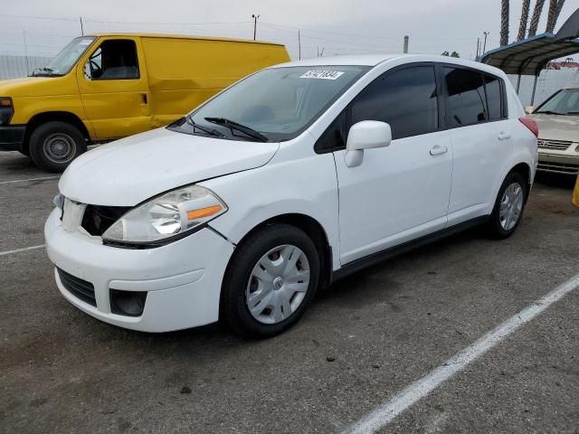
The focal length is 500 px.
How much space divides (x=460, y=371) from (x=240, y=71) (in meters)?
7.70

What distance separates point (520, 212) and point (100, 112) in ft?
20.7

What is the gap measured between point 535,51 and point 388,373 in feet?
36.0

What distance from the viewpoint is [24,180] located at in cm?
743

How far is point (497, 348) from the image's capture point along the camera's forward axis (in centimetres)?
287

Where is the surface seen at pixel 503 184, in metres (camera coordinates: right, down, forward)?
(1.93, -0.29, 4.53)

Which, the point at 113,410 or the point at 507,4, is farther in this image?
the point at 507,4

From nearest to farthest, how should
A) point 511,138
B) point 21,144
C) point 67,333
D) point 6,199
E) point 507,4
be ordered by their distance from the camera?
point 67,333 < point 511,138 < point 6,199 < point 21,144 < point 507,4

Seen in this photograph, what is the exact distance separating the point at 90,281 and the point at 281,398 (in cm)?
114

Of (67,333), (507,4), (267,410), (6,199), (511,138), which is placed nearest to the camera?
(267,410)

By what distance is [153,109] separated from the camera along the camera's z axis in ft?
27.4

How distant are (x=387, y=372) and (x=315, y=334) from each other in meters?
0.54

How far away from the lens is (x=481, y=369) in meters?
2.67

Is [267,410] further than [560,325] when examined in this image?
No

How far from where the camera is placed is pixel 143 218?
2531 millimetres

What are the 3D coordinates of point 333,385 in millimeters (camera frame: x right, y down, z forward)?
(223, 856, 2543)

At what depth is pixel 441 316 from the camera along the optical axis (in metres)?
3.26

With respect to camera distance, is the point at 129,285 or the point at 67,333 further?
the point at 67,333

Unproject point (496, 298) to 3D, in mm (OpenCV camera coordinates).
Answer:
(1449, 574, 3514)

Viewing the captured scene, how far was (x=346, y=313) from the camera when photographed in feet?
10.8

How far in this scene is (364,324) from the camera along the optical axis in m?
3.17

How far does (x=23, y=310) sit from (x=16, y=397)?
1024 millimetres

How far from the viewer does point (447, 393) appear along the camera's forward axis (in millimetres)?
2473
